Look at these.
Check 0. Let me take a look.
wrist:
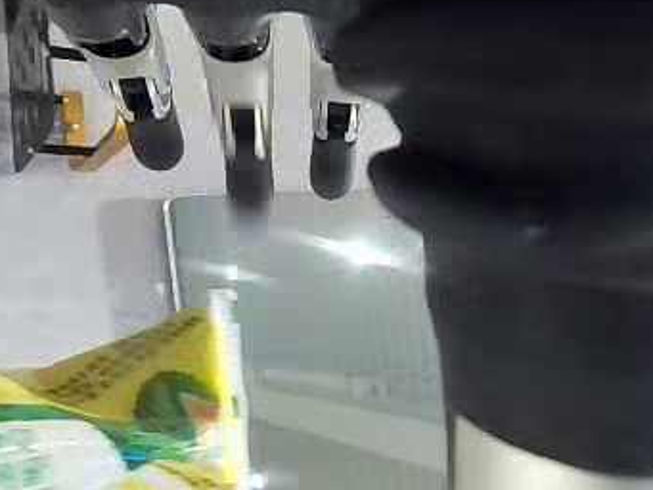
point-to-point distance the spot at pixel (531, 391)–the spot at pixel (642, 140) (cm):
3
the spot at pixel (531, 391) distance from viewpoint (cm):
7
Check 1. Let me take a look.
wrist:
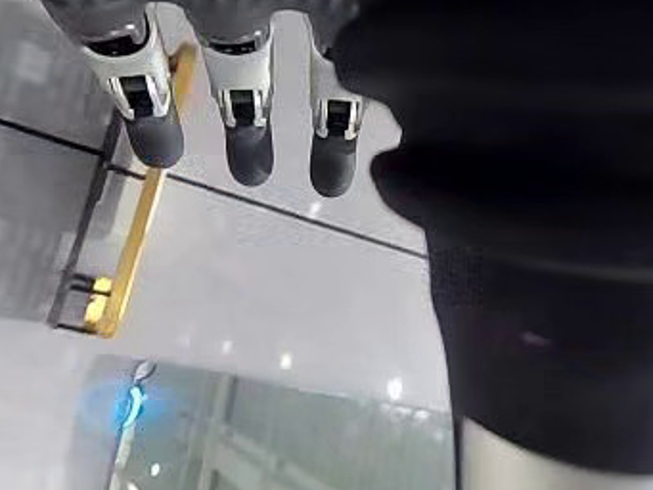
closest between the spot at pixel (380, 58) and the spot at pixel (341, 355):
spot at pixel (380, 58)
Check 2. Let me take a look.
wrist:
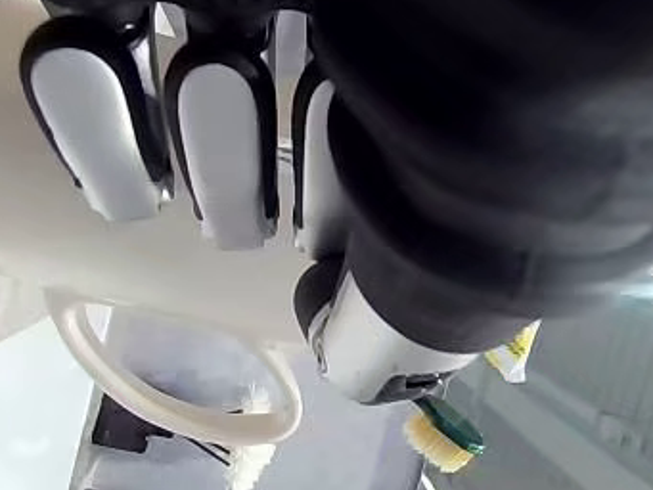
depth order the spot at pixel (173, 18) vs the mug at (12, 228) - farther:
mug at (12, 228)
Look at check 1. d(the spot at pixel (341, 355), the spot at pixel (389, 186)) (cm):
66
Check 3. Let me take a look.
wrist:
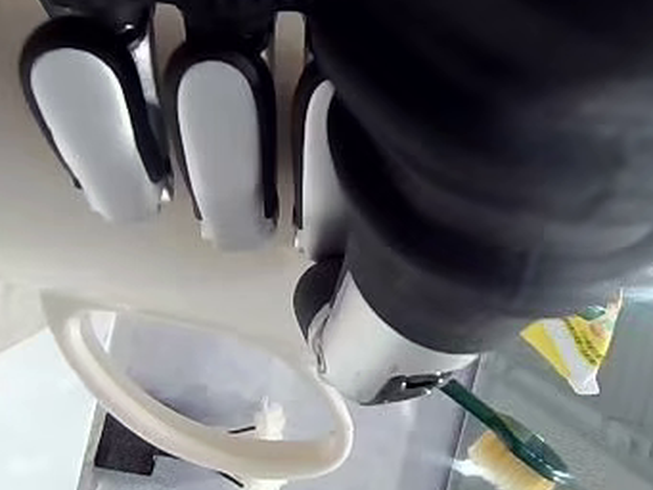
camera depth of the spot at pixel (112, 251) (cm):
16
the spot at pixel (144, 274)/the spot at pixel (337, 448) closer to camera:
spot at pixel (144, 274)
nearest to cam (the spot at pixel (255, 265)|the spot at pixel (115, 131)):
spot at pixel (115, 131)
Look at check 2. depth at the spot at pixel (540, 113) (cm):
7
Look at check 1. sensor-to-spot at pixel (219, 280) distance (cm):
65
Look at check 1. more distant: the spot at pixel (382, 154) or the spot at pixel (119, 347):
spot at pixel (119, 347)
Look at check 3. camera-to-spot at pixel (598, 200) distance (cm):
7
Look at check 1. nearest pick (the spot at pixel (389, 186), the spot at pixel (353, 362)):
spot at pixel (389, 186)
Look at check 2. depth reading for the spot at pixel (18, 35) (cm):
18
